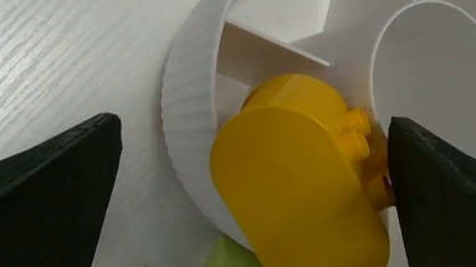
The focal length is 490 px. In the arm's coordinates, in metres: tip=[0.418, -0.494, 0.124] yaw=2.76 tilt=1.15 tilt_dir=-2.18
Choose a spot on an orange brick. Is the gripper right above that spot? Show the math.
Orange brick: at (297, 190)
Where the gripper would land: (251, 125)
Offset right in the picture ~ 0.004 m
Offset up in the picture ~ -0.019 m
Picture right, in the arm's axes = (cos(yaw), sin(yaw)) = (cos(2.76), sin(2.76)) = (-0.928, 0.372)
Picture up, in the arm's axes = (-sin(yaw), cos(yaw)) = (-0.372, -0.928)
Move = offset right * picture right + offset up * picture up = 0.004 * (-0.928, 0.372) + (-0.019) * (-0.372, -0.928) = (0.003, 0.019) m
New position = tip + move = (0.418, -0.494) + (0.003, 0.019) = (0.421, -0.475) m
Distance to move = sqrt(0.003**2 + 0.019**2) = 0.019 m
Lined up (within 0.02 m)? 0.019 < 0.02, so yes
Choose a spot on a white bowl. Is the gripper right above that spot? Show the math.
White bowl: at (196, 78)
Where the gripper would land: (251, 125)
Offset right in the picture ~ -0.013 m
Offset up in the picture ~ 0.015 m
Picture right, in the arm's axes = (cos(yaw), sin(yaw)) = (cos(2.76), sin(2.76)) = (-0.928, 0.372)
Picture up, in the arm's axes = (-sin(yaw), cos(yaw)) = (-0.372, -0.928)
Move = offset right * picture right + offset up * picture up = -0.013 * (-0.928, 0.372) + 0.015 * (-0.372, -0.928) = (0.006, -0.019) m
New position = tip + move = (0.418, -0.494) + (0.006, -0.019) = (0.424, -0.513) m
Distance to move = sqrt(0.006**2 + (-0.019)**2) = 0.01992 m
Lined up (within 0.02 m)? 0.01992 < 0.02, so yes
